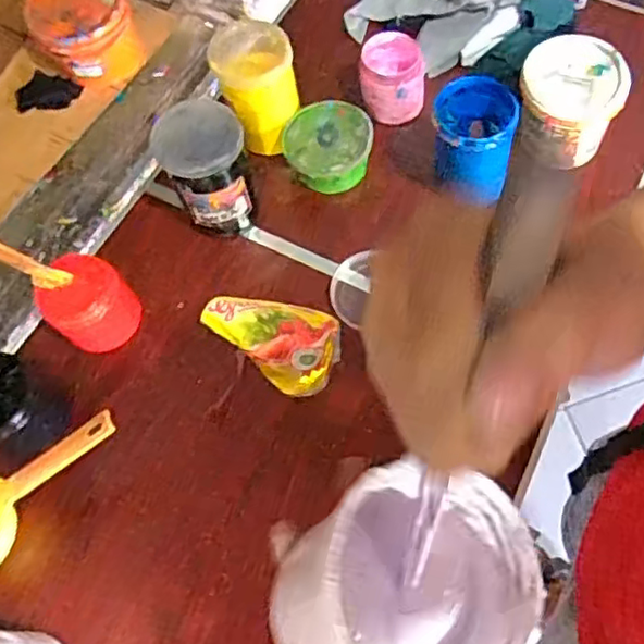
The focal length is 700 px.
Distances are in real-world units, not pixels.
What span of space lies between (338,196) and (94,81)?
1.055m

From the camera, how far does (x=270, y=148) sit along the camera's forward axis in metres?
0.929

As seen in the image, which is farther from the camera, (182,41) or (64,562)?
(182,41)

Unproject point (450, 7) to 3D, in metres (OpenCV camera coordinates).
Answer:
(0.184, -0.455, 0.947)

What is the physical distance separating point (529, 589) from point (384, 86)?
702mm

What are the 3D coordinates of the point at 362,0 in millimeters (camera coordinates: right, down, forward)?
(59, -485, 1004)

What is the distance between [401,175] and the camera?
901 millimetres

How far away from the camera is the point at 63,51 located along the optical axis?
5.305 feet

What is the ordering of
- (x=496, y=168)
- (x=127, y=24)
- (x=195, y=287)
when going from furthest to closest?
(x=127, y=24) → (x=195, y=287) → (x=496, y=168)

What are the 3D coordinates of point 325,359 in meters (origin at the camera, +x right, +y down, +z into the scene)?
(0.007, 0.037, 0.768)

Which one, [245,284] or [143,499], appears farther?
[245,284]

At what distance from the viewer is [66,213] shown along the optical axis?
5.325ft

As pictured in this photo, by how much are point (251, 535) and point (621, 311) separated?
2.270 feet

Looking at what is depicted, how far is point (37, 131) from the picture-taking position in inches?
67.91

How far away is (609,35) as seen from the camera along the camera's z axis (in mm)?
986

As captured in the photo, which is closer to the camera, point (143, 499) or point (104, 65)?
point (143, 499)

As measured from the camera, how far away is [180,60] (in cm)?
172.2

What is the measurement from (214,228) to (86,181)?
0.863 m

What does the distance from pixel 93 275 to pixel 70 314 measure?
1.84 inches

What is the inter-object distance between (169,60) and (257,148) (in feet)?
3.038

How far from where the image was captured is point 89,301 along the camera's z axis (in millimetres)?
804

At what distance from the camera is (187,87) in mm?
1759

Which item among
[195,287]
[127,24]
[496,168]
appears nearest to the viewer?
[496,168]
